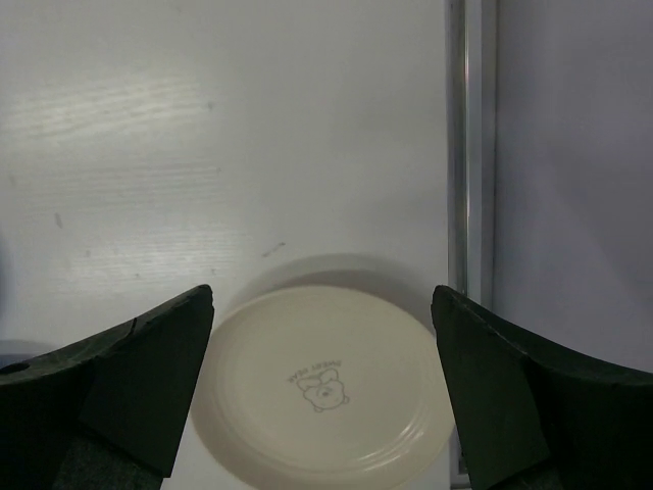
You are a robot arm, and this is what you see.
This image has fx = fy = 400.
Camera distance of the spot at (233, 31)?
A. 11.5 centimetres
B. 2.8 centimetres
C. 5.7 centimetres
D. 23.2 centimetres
D
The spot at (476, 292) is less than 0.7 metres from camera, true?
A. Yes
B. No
A
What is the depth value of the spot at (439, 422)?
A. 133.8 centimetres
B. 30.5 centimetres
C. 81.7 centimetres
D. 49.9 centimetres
B
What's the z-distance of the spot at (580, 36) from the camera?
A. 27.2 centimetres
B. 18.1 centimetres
B
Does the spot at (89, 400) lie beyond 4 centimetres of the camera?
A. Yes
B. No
A
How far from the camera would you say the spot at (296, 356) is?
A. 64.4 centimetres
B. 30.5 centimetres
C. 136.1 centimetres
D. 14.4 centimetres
B
